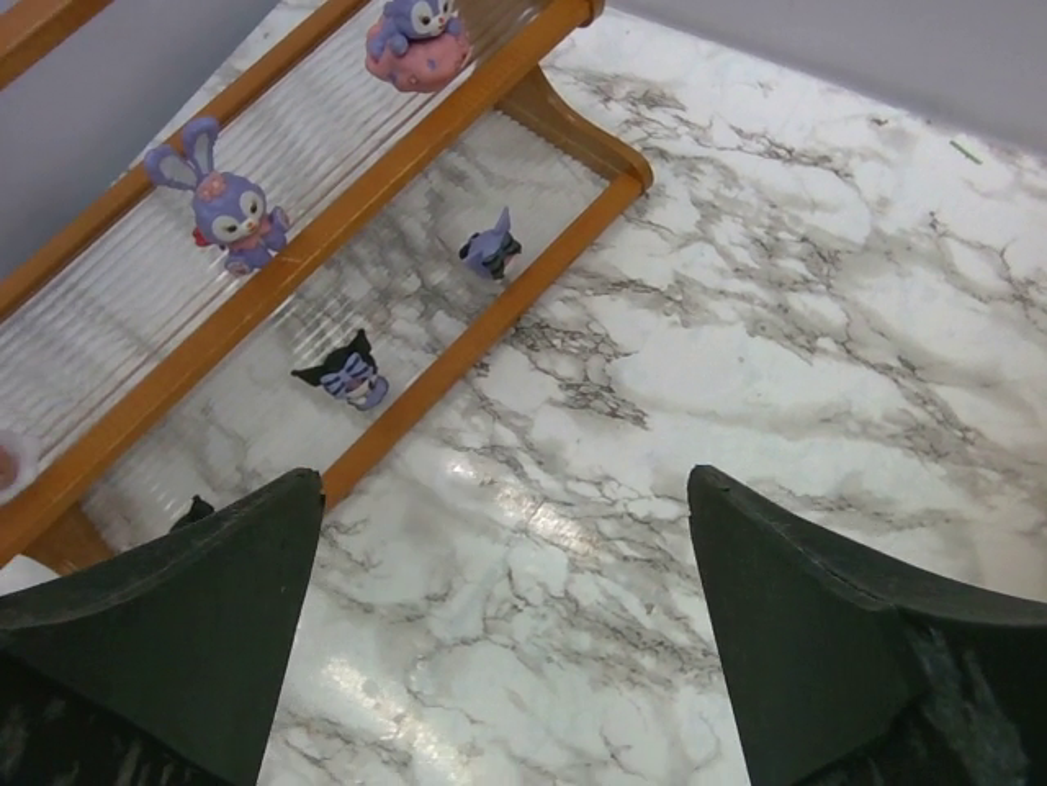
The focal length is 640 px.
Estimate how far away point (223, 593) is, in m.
0.101
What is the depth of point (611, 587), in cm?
41.1
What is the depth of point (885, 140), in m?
0.491
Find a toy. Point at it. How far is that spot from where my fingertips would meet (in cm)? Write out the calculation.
Where the fingertips would meet: pixel (501, 481), depth ≈ 14.9 cm
Toy: pixel (234, 221), depth ≈ 31.1 cm
Ahead = object depth - fingertip depth = 31.1 - 14.9 = 16.2 cm
Right of the fingertips ≈ -13.7 cm
Down from the fingertips ≈ -10.5 cm
Straight-line distance = sqrt(ahead^2 + right^2 + down^2) = sqrt(16.2^2 + (-13.7)^2 + (-10.5)^2) = 23.7 cm
